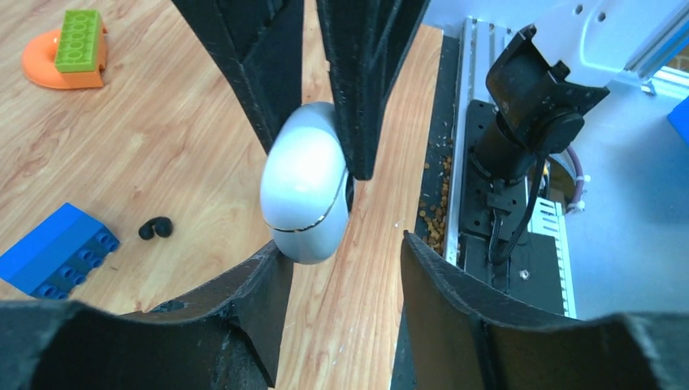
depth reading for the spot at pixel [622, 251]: 375 mm
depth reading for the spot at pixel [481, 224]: 357 mm
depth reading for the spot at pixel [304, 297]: 297 mm
